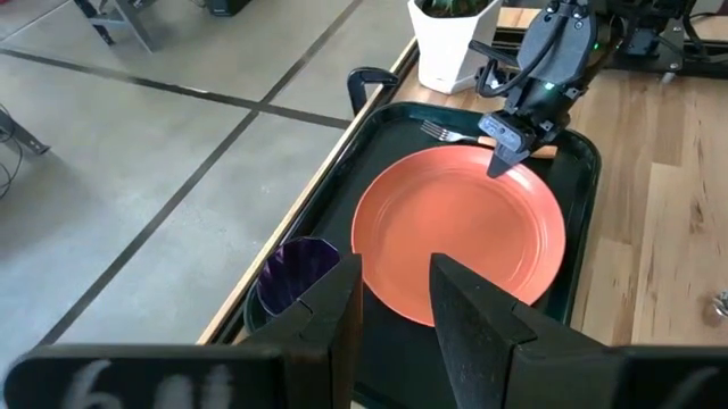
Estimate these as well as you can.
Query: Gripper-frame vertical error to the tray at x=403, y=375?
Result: It's 24.9 cm down in the gripper's frame.
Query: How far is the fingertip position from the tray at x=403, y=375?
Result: Something like 32.9 cm.
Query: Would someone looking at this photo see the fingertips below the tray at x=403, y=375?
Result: No.
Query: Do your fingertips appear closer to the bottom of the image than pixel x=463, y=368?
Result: No.
